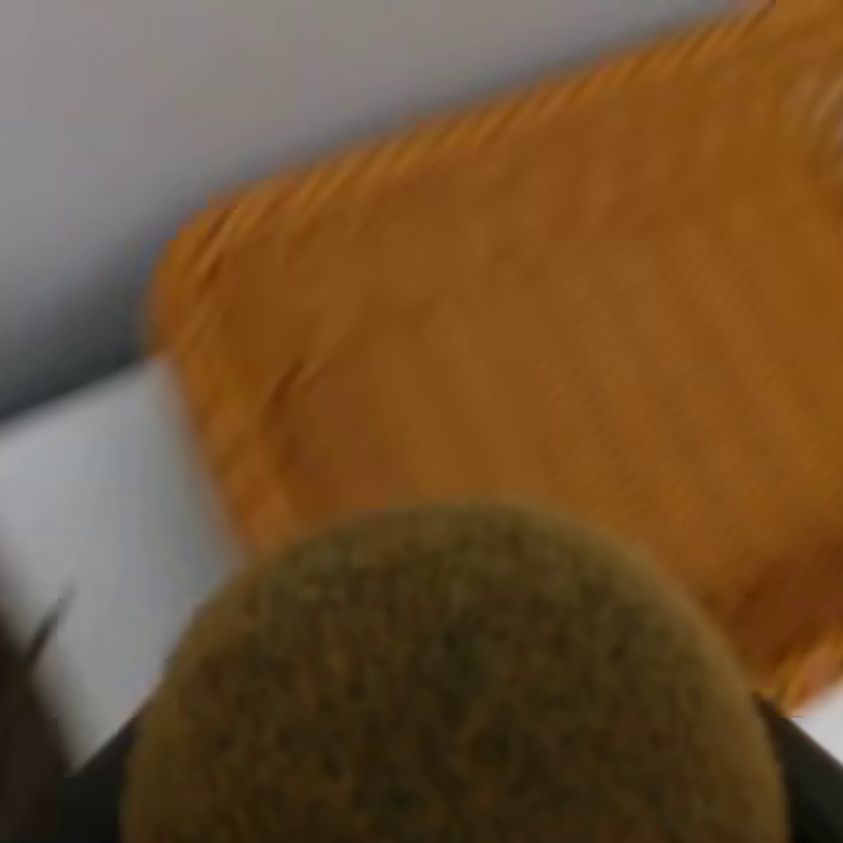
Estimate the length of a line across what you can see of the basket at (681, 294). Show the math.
Actual size ~ 19.2 cm
Edges: (528, 91), (722, 625)
Apparent size = sqrt((722 - 528)**2 + (625 - 91)**2) = 568 px
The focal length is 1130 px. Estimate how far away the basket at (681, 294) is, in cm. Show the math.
Depth = focal length * actual size / apparent size = 1130 * 19.2 / 568 = 38.2 cm
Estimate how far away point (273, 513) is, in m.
0.324
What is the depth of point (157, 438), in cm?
37.6
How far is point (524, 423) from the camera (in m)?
0.393
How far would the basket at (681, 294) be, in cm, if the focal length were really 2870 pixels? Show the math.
Depth = focal length * actual size / apparent size = 2870 * 19.2 / 568 = 97.0 cm
